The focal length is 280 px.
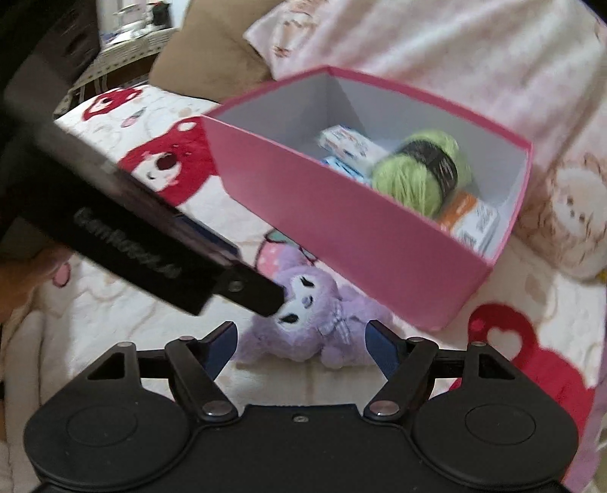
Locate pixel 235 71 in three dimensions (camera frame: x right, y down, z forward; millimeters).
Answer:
(-123, -366, 440)

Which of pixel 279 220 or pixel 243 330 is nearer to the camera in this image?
pixel 243 330

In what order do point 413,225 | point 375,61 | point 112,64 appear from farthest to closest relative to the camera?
point 112,64 → point 375,61 → point 413,225

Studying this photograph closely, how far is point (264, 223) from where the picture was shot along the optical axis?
0.301 m

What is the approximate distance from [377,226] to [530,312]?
190 mm

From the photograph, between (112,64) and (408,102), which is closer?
(408,102)

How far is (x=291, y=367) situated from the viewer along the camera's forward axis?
0.672 feet

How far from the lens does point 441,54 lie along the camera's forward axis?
0.240 metres

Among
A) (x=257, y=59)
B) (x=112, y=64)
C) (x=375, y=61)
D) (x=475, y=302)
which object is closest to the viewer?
(x=475, y=302)

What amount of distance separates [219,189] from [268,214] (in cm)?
9.8

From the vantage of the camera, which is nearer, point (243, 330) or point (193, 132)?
point (243, 330)

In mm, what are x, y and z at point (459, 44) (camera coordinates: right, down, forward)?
(186, -259, 218)

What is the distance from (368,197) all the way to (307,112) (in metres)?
0.252

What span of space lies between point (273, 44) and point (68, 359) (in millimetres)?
519

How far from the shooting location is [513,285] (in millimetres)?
230

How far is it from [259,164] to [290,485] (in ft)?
0.747

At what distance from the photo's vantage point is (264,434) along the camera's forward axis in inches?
2.00

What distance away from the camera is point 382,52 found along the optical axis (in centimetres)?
28.7

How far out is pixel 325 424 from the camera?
5.4 cm

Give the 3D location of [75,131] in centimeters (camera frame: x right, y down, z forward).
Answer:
(-61.2, -36.6, 53.0)

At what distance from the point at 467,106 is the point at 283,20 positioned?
318 mm

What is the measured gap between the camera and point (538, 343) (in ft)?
0.614

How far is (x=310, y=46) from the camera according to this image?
1.096 ft
